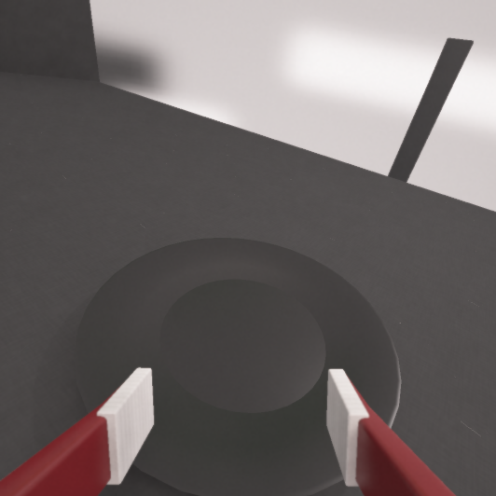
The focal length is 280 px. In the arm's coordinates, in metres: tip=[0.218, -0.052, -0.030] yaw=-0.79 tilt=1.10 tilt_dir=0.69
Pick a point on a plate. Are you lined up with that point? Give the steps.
Plate: pixel (236, 364)
Where the gripper would land if it went straight down: (225, 456)
Gap right in the picture: about 0.003 m
Gap up in the picture: about 0.068 m
Picture right, in the arm's axes = (cos(yaw), sin(yaw)) = (cos(-0.79), sin(-0.79)) = (0.704, -0.710)
Picture up, in the arm's axes = (-sin(yaw), cos(yaw)) = (0.710, 0.704)
Move = gap right * picture right + gap up * picture up = 0.003 * (0.704, -0.710) + 0.068 * (0.710, 0.704) = (0.050, 0.046) m
Goal = tip + move = (0.218, -0.052) + (0.050, 0.046) = (0.268, -0.006) m
Length of the move = sqrt(0.050^2 + 0.046^2) = 0.068 m
Lined up (within 0.02 m)? 0.068 >= 0.02, so no
